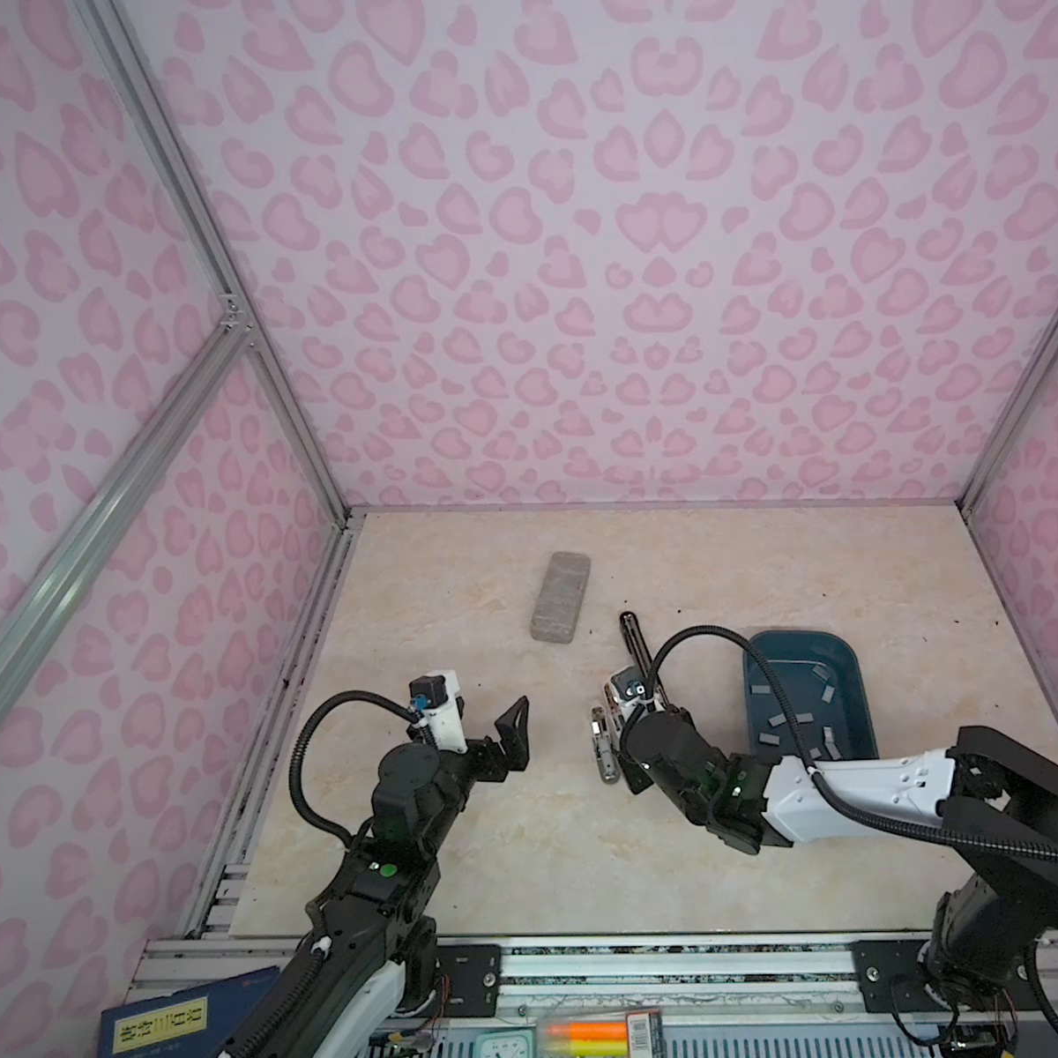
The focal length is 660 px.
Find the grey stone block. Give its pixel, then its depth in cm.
(558, 612), 104.6 cm
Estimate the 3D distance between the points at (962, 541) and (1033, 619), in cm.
17.8
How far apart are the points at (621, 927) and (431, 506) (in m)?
0.809
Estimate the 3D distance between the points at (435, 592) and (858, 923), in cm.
78.3
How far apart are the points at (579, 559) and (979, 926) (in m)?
0.745
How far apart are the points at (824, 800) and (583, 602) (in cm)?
61.3
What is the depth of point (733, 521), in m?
1.224
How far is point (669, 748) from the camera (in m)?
0.632
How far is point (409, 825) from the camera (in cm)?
61.5
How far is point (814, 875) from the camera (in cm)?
82.4
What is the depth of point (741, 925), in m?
0.781
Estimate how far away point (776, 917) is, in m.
0.799
